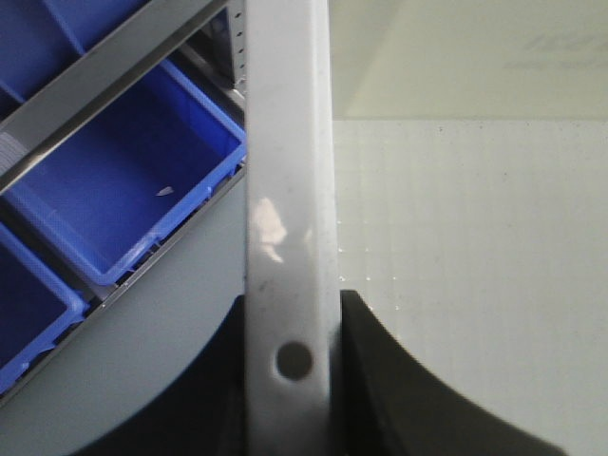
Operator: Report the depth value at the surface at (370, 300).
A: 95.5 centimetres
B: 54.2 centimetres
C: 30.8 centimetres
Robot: C
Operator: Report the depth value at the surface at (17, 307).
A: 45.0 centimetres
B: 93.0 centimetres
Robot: B
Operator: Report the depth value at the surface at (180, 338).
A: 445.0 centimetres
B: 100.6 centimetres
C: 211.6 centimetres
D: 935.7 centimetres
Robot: B
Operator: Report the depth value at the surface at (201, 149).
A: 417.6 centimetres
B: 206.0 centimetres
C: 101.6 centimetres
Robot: C
